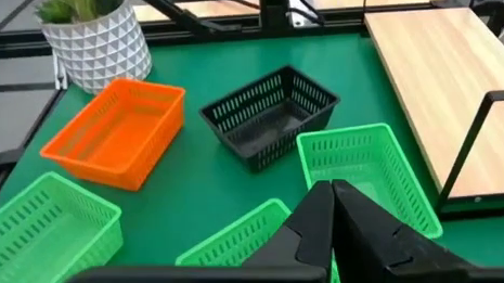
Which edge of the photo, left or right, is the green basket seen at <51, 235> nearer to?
Left.
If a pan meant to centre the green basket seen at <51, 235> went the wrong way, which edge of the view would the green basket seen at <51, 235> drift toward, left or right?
Left.
